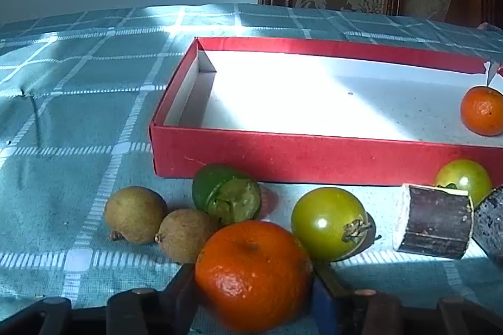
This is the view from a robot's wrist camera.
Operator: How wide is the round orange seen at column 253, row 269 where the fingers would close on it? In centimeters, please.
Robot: The round orange seen at column 253, row 269: about 3.8 cm.
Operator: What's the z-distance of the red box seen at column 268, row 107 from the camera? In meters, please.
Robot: About 0.315 m from the camera.
